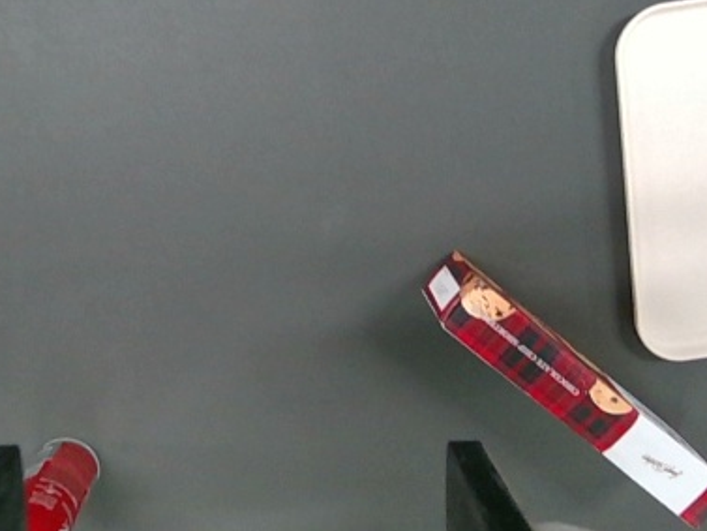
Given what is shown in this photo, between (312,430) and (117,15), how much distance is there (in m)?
0.350

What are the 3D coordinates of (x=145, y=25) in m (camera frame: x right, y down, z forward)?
(-0.150, -0.173, 0.501)

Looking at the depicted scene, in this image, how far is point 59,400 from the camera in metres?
0.566

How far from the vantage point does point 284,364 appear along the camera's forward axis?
22.55 inches

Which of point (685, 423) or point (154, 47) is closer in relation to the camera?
point (154, 47)

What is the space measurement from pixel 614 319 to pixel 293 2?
0.340m

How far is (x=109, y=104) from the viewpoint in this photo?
1.683 ft

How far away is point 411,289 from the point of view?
1.854 ft

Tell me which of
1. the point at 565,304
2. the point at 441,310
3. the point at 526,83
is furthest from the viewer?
the point at 565,304

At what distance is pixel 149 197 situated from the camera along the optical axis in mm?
532

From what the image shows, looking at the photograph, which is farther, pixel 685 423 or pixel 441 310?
pixel 685 423

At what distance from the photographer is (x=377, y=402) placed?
586mm

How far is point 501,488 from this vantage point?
0.432 feet

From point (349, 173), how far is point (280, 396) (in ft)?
0.604

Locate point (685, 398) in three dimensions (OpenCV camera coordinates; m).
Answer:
(0.257, 0.103, 0.602)

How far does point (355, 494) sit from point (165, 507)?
155 mm

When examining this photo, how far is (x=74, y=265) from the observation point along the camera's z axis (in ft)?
1.774

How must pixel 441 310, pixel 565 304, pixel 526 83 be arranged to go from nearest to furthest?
pixel 441 310 < pixel 526 83 < pixel 565 304

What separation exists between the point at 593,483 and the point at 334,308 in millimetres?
254

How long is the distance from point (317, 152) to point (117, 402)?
253mm

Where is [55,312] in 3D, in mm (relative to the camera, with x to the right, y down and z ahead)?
(-231, 37, 549)

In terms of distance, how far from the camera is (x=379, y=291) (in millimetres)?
564

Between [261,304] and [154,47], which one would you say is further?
[261,304]
